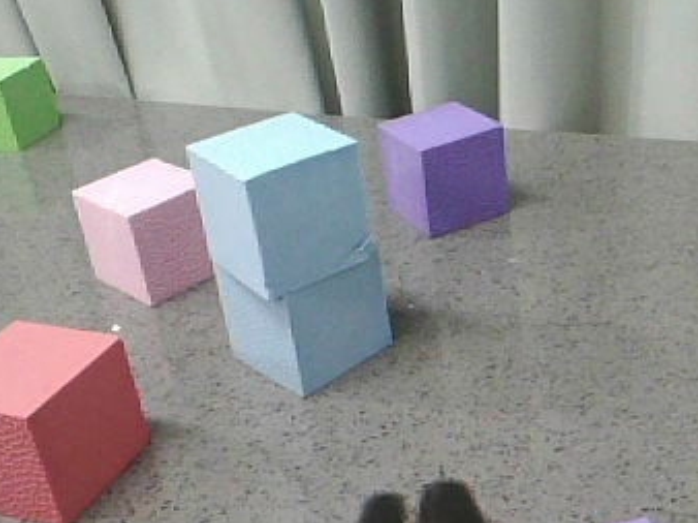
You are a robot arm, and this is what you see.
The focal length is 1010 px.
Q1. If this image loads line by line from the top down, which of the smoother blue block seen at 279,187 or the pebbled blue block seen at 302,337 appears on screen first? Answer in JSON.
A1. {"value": "the smoother blue block"}

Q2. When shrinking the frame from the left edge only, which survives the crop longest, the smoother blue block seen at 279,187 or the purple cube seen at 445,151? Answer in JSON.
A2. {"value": "the purple cube"}

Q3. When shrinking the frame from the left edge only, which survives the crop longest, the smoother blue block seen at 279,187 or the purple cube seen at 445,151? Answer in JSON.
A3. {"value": "the purple cube"}

